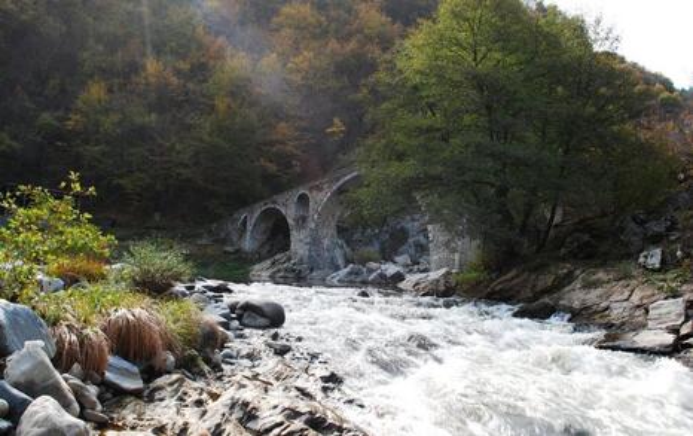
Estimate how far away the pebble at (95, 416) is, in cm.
420.3
